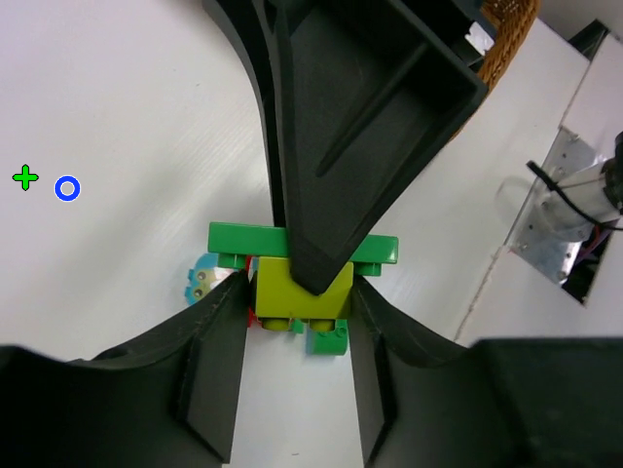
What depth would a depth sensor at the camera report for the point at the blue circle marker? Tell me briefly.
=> Estimated at 0.352 meters.
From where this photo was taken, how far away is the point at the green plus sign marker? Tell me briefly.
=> Depth: 0.345 meters.
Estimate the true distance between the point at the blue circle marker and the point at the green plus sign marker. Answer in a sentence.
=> That's roughly 0.036 meters.
